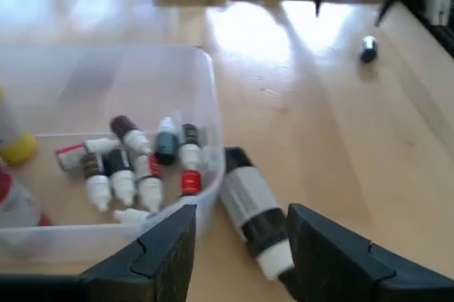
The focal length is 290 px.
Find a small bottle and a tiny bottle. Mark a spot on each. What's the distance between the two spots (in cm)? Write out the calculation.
Small bottle: at (126, 131), depth: about 25.5 cm
Tiny bottle: at (151, 187), depth: about 21.7 cm
Offset across the image: about 5.4 cm
Depth offset = 25.5 - 21.7 = 3.8 cm
Straight-line distance = sqrt(offset across the image^2 + depth offset^2) = sqrt(5.4^2 + 3.8^2) = 6.6 cm
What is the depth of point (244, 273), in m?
0.20
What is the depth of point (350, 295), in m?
0.06
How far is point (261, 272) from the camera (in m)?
0.20
